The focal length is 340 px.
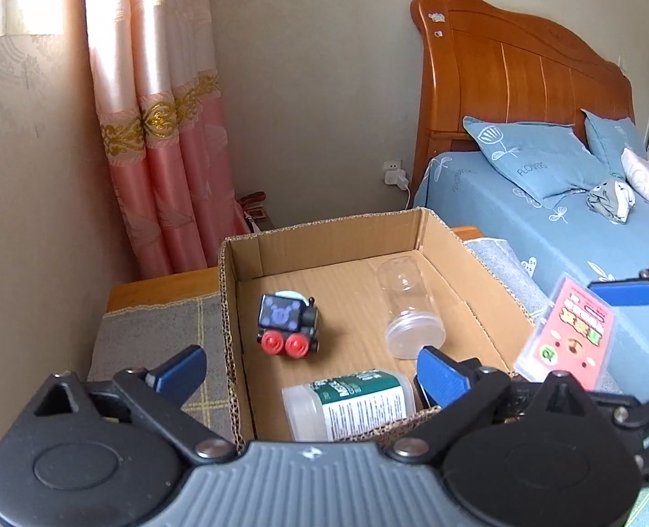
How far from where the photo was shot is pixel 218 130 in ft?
2.63

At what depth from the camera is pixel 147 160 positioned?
435 millimetres

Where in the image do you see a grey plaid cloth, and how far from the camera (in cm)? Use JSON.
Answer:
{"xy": [157, 327], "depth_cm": 33.7}

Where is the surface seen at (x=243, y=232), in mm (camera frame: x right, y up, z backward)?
(-242, 93, -996)

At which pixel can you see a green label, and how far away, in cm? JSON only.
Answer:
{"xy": [352, 404], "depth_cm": 20.0}

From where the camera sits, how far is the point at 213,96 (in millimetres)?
752

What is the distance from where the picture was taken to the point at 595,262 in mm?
631

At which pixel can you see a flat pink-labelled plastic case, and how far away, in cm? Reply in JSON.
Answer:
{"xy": [564, 331], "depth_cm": 15.4}

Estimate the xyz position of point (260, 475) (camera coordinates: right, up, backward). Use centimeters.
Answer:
(-1.1, -3.8, -5.1)

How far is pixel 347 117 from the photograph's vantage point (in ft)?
3.82

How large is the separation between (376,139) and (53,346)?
48.88 inches

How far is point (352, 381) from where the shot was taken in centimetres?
21.8

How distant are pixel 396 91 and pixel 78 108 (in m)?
1.10

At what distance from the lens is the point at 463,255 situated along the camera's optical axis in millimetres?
346

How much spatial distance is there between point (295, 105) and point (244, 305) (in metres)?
0.94

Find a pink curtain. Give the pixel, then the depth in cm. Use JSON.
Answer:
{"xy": [171, 146], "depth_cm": 42.5}

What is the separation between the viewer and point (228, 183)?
88.7cm

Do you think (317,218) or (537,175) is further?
(317,218)

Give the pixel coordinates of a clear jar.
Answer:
(410,313)

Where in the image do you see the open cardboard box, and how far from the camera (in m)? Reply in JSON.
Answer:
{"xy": [329, 237], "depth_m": 0.394}

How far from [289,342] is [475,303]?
0.657ft

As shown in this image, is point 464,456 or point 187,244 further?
point 187,244

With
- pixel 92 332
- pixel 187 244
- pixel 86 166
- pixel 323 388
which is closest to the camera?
pixel 323 388
